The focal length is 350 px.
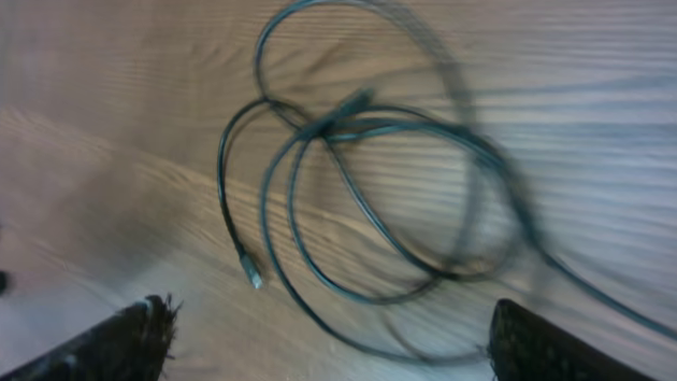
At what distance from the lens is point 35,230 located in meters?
0.492

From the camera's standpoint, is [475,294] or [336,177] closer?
[475,294]

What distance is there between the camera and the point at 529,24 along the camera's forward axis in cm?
20.3

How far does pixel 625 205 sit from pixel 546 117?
0.196ft

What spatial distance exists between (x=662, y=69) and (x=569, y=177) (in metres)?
0.066

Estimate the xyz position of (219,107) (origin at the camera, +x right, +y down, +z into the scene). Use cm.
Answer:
(-11.1, -7.8, 32.3)

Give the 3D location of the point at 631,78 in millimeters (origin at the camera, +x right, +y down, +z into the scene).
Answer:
(152, -58, 180)

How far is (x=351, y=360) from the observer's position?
24.7 cm

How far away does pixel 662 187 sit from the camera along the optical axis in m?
0.172

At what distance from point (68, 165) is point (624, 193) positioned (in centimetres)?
58.0

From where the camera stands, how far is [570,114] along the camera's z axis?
0.629 ft

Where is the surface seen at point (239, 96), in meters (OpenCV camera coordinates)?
(-0.089, -0.085, 0.312)

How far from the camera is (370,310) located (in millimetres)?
242

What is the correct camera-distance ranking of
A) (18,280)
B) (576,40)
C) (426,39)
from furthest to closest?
(18,280), (426,39), (576,40)

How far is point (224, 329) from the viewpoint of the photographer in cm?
30.7

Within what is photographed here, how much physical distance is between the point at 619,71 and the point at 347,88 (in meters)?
0.161

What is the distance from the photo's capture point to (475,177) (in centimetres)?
21.4

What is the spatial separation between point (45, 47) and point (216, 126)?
0.400 metres

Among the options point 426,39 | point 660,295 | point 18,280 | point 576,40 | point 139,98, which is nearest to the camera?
point 660,295

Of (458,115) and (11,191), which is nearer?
(458,115)

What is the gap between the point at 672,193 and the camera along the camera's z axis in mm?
170

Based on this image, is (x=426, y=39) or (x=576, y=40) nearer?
(x=576, y=40)

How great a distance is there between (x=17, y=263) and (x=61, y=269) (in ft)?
0.447
